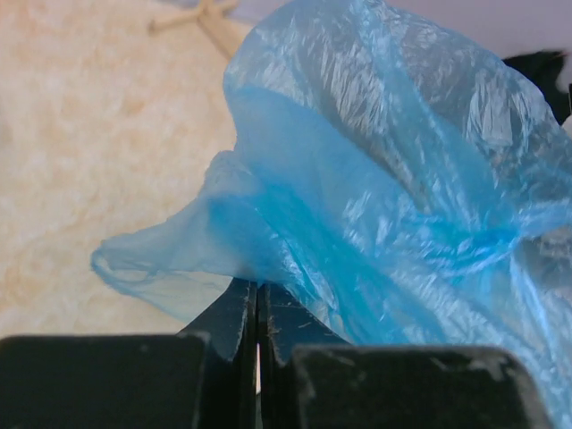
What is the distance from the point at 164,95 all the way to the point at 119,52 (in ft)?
0.314

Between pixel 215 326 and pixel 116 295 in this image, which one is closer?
pixel 215 326

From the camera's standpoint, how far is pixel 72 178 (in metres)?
0.467

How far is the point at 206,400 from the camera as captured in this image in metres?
0.033

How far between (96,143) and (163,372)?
549 mm

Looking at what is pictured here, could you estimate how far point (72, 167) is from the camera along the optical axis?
1.551ft

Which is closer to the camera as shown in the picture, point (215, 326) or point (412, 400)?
point (412, 400)

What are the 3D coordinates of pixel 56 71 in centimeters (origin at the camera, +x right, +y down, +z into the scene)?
(-31.9, -19.8, 51.1)

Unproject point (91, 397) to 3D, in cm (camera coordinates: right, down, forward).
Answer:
(-1.5, 1.4, 2.9)

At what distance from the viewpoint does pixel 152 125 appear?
0.580 m

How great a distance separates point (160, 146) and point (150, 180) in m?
0.066

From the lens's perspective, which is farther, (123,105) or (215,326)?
(123,105)

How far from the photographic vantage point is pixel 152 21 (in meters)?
0.659

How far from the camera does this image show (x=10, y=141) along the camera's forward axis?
43.6 centimetres

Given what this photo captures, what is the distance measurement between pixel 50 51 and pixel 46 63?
0.026 m

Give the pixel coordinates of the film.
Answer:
[374,179]

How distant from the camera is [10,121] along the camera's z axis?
1.456 ft

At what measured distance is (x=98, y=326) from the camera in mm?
417
